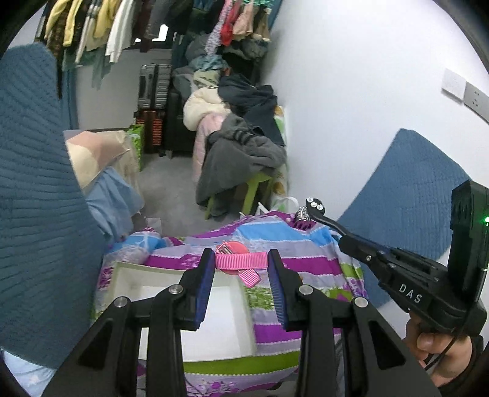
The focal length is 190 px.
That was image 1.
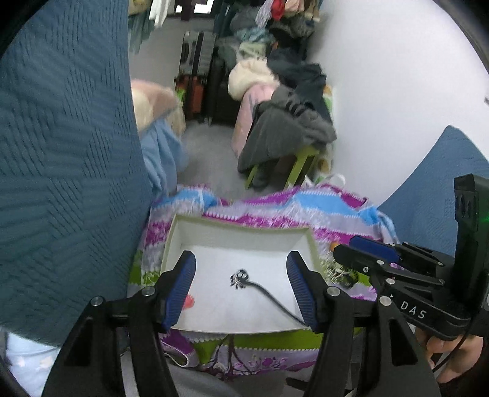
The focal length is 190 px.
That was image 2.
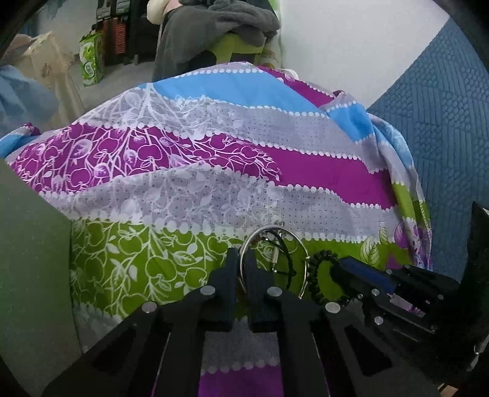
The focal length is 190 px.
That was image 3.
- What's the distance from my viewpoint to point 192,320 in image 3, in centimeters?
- around 6.2 centimeters
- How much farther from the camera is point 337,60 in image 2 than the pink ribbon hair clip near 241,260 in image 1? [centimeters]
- 69.5 centimeters
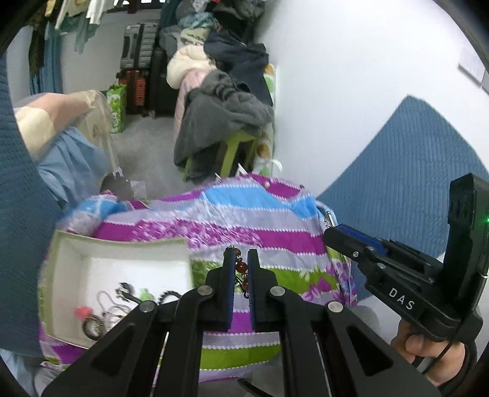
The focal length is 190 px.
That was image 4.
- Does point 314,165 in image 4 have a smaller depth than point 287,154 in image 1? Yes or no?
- yes
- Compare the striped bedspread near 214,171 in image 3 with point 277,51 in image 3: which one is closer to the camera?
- the striped bedspread near 214,171 in image 3
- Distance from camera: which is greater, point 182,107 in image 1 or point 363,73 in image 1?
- point 182,107 in image 1
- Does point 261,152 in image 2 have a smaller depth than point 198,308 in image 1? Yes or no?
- no
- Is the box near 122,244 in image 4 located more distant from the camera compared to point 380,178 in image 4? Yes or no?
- no
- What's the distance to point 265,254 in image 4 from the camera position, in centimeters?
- around 42.9 centimeters
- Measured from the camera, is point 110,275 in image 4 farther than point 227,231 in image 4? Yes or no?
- no
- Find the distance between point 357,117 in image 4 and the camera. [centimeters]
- around 46.1 centimeters
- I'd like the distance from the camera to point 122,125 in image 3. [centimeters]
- around 13.7 centimeters
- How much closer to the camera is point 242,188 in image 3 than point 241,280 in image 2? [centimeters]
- 19.5 centimeters
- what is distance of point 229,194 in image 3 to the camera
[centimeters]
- around 14.6 centimeters
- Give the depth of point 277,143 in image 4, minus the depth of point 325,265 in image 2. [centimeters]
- 50.2 centimeters
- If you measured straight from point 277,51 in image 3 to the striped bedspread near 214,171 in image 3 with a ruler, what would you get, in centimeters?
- around 70.7 centimeters
